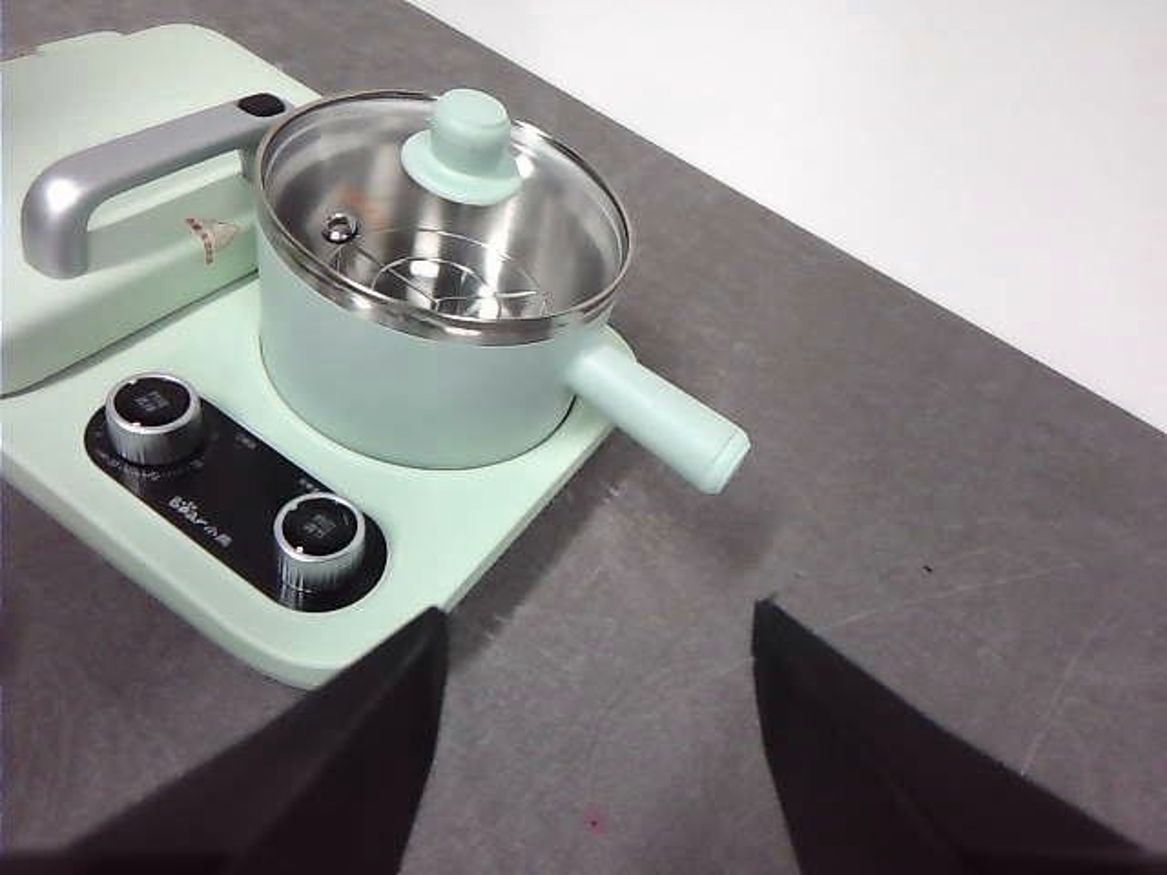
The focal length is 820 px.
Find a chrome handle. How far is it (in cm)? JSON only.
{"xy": [108, 183], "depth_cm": 32.7}
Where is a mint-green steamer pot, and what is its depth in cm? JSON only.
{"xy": [414, 381], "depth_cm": 32.4}
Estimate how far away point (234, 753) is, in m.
0.081
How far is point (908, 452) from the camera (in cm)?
56.0
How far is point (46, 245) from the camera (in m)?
0.323
